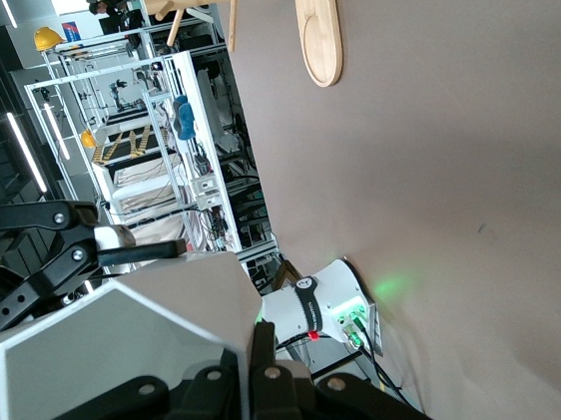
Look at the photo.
**Need to know the nearer one: the spot at column 368, row 351 or the spot at column 501, row 30.**
spot at column 501, row 30

**Tell me the distance from the viewpoint to the spot at column 35, row 296. Measure in millimeters.**
217

**how much further back is the spot at column 307, row 15 compared to the spot at column 156, row 293
Measure in millimeters.**
564

**Tell me the distance between the camera and the spot at column 273, row 331. Measure in millimeters.**
150

**Roughly how far is the spot at column 307, row 15 from the spot at column 501, row 30 in the actual scene? Measure in millimeters.**
417

**what is distance of the spot at column 277, row 230 to the camera
Measure in millimeters.**
1579

